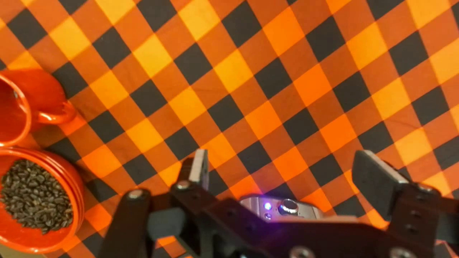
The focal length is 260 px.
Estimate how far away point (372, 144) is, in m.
0.380
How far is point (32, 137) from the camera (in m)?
0.407
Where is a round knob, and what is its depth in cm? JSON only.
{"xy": [287, 207], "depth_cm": 36.7}
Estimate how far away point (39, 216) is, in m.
0.408
